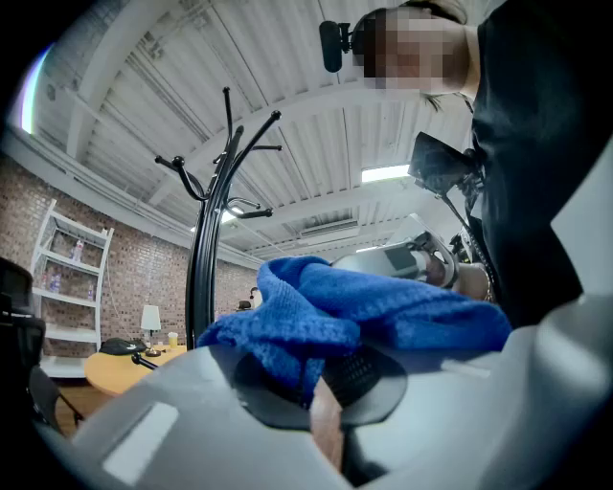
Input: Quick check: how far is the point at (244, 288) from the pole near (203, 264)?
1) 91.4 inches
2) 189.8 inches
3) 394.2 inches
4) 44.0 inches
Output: 2)
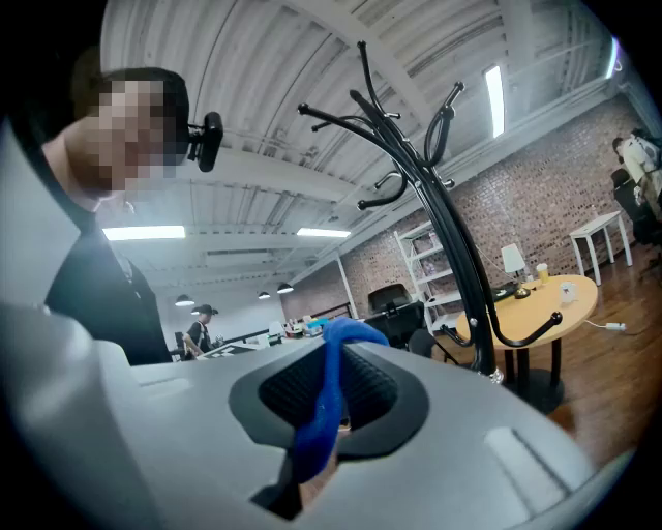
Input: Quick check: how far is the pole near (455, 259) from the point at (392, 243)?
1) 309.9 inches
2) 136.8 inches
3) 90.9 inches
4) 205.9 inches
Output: 2)
